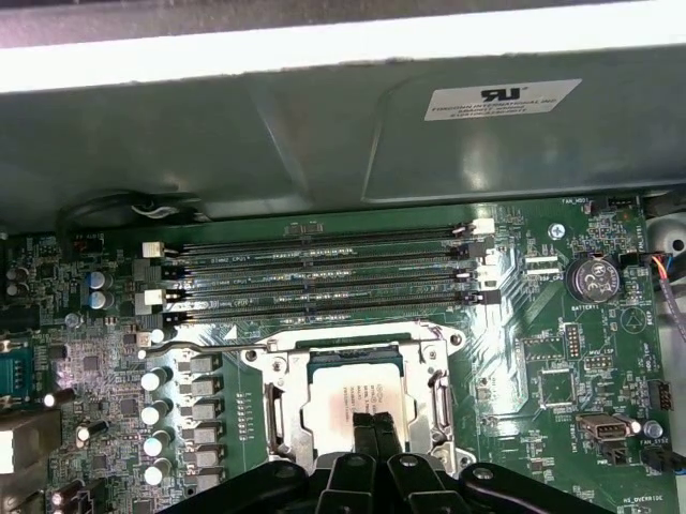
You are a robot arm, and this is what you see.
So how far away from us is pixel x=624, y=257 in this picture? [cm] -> 19.7 cm
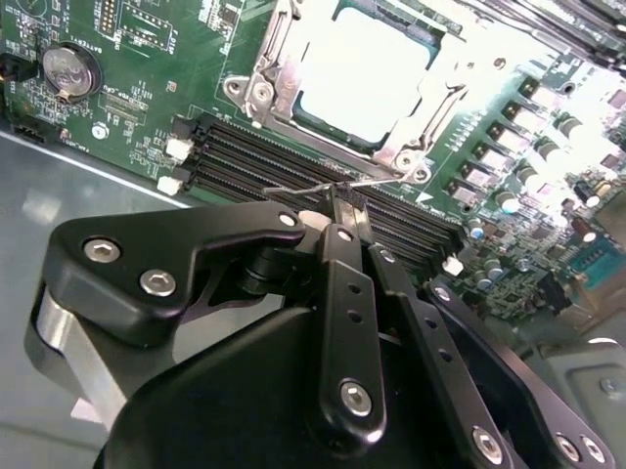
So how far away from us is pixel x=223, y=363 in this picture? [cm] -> 6.8 cm
